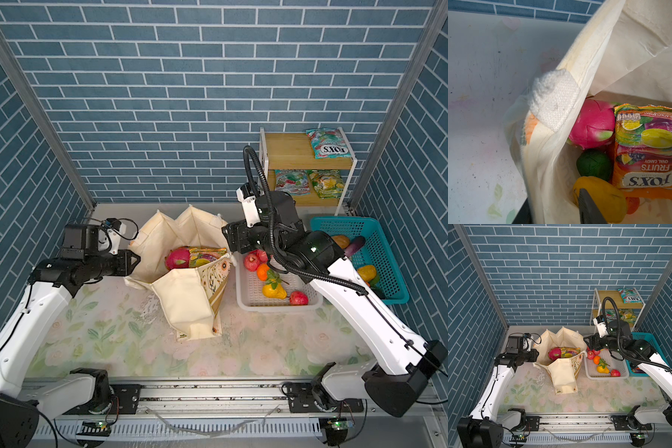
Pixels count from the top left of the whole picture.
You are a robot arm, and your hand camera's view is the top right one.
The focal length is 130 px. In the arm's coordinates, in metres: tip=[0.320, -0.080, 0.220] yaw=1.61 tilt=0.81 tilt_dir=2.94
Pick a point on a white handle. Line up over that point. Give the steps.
White handle: at (554, 100)
Going straight down, the gripper lands at: (534, 174)
Gap right in the image ≈ -0.011 m (measured in the arm's xy plane; from this camera angle, the point appears right of the landing spot)
Gap up in the image ≈ 0.052 m
Image right, in the arm's axes = (cos(yaw), sin(yaw)) = (cos(1.61), sin(1.61)) = (-0.039, 0.999)
Image up, in the arm's axes = (-sin(yaw), cos(yaw)) = (-0.999, -0.039)
Move = gap right × image right + gap up × image up = -0.011 × (-0.039, 0.999) + 0.052 × (-0.999, -0.039) = (-0.052, -0.013) m
Goal = tip + move = (0.320, -0.080) + (-0.052, -0.013) = (0.268, -0.093) m
Length of the move = √((-0.052)² + (-0.013)²) = 0.054 m
Lined up before moving (within 0.02 m)? 0.054 ≥ 0.02, so no
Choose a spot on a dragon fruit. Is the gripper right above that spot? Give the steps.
Dragon fruit: at (591, 126)
Going straight down, the gripper lands at: (534, 174)
Gap right in the image ≈ 0.069 m
Gap up in the image ≈ 0.071 m
Image right, in the arm's axes = (cos(yaw), sin(yaw)) = (cos(1.61), sin(1.61)) = (-0.039, 0.999)
Image up, in the arm's axes = (-sin(yaw), cos(yaw)) = (-0.999, -0.039)
Move = gap right × image right + gap up × image up = 0.069 × (-0.039, 0.999) + 0.071 × (-0.999, -0.039) = (-0.074, 0.066) m
Goal = tip + move = (0.320, -0.080) + (-0.074, 0.066) = (0.246, -0.014) m
Length of the move = √((-0.074)² + 0.066²) = 0.099 m
Lined up (within 0.02 m)? 0.099 ≥ 0.02, so no
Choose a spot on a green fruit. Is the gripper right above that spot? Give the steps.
Green fruit: at (594, 165)
Going straight down, the gripper lands at: (534, 174)
Gap right in the image ≈ 0.088 m
Gap up in the image ≈ 0.019 m
Image right, in the arm's axes = (cos(yaw), sin(yaw)) = (cos(1.61), sin(1.61)) = (-0.039, 0.999)
Image up, in the arm's axes = (-sin(yaw), cos(yaw)) = (-0.999, -0.039)
Move = gap right × image right + gap up × image up = 0.088 × (-0.039, 0.999) + 0.019 × (-0.999, -0.039) = (-0.022, 0.087) m
Goal = tip + move = (0.320, -0.080) + (-0.022, 0.087) = (0.298, 0.007) m
Length of the move = √((-0.022)² + 0.087²) = 0.090 m
Lined up (within 0.02 m)? 0.090 ≥ 0.02, so no
